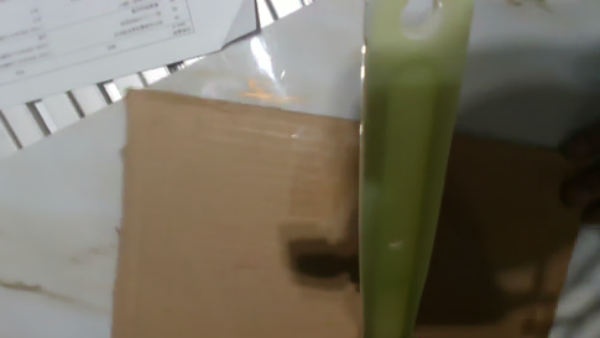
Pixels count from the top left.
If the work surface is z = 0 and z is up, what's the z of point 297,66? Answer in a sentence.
It's 0mm up.
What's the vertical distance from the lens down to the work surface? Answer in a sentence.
The camera is at 356mm.
